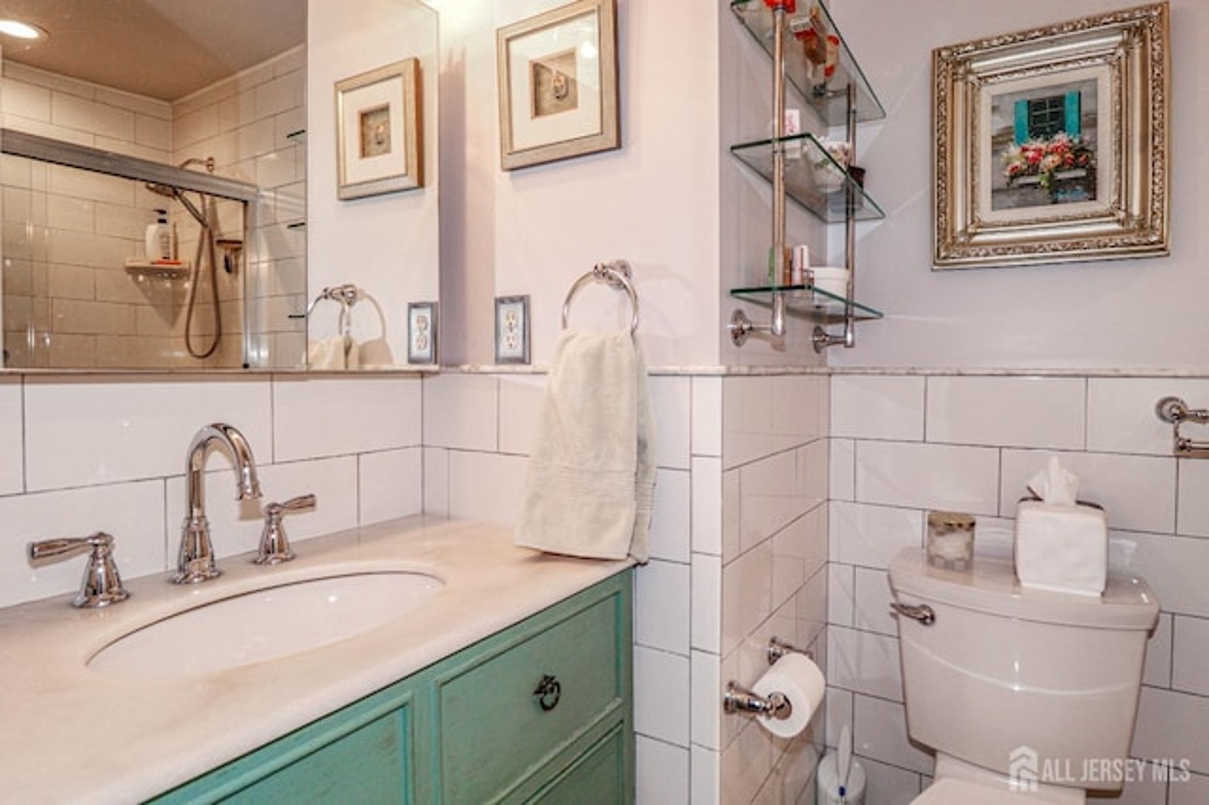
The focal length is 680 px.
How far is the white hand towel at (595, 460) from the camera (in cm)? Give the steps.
Edges: (604, 331), (580, 558)
Physical size ≈ 36.6 cm
Apparent size = √((604 − 580)² + (558 − 331)²) = 228 px
Depth = focal length × physical size ÷ apparent size = 680 × 36.6 ÷ 228 = 109.2 cm
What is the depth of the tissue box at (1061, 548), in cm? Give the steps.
Edges: (1079, 502), (1079, 595)
Physical size ≈ 17.5 cm
Apparent size = 595 − 502 = 93 px
Depth = focal length × physical size ÷ apparent size = 680 × 17.5 ÷ 93 = 128.0 cm
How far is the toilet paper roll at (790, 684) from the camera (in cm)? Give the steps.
Edges: (817, 664), (763, 727)
Physical size ≈ 14.5 cm
Apparent size = √((817 − 763)² + (727 − 664)²) = 83 px
Depth = focal length × physical size ÷ apparent size = 680 × 14.5 ÷ 83 = 118.8 cm
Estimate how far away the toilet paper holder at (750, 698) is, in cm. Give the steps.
Edges: (778, 638), (749, 714)
Physical size ≈ 14.0 cm
Apparent size = √((778 − 749)² + (714 − 638)²) = 81 px
Depth = focal length × physical size ÷ apparent size = 680 × 14.0 ÷ 81 = 117.5 cm
